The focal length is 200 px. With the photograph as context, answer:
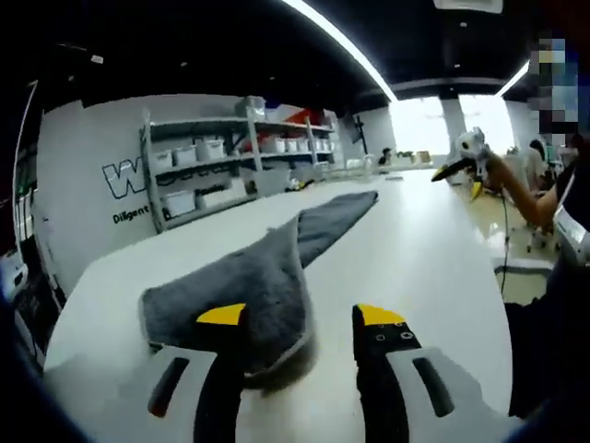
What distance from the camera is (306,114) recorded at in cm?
465.0

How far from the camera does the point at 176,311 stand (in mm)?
192

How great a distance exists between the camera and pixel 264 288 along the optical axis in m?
0.219

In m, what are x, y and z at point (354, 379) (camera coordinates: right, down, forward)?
(0.039, 0.111, 0.100)

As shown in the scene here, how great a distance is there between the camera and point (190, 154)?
2032 mm

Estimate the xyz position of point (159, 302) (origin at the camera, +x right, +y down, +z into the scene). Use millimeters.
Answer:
(-201, 117, 210)

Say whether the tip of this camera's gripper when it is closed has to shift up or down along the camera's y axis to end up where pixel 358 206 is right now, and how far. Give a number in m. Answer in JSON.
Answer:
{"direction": "up", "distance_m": 0.091}

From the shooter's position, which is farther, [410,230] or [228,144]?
[228,144]

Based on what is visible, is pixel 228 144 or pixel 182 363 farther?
pixel 228 144

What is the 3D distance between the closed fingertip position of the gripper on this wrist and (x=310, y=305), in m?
0.079

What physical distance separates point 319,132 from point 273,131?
1402mm

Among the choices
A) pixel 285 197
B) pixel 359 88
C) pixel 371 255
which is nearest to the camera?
pixel 371 255

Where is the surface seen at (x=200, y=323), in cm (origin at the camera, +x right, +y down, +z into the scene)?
(-5.3, 5.5, 8.6)

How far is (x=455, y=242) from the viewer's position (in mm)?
240

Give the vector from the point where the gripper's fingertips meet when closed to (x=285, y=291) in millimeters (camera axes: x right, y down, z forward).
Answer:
(-13, 30, 89)

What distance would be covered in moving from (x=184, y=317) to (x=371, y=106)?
653.2cm

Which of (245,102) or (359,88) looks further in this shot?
(359,88)

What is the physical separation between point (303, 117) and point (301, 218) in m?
4.916

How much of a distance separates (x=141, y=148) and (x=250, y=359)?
2.888 meters

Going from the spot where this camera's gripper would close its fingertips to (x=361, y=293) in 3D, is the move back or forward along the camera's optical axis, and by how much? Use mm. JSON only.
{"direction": "forward", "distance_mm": 75}

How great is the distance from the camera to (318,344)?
0.466ft

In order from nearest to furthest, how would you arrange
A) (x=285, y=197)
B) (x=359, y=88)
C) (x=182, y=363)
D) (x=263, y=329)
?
(x=182, y=363), (x=263, y=329), (x=285, y=197), (x=359, y=88)

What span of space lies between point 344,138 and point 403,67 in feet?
9.541

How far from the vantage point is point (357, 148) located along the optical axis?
5.436 metres

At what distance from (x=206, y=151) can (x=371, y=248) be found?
235.6 centimetres

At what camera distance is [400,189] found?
75.6cm

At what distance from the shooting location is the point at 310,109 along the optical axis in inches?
185.63
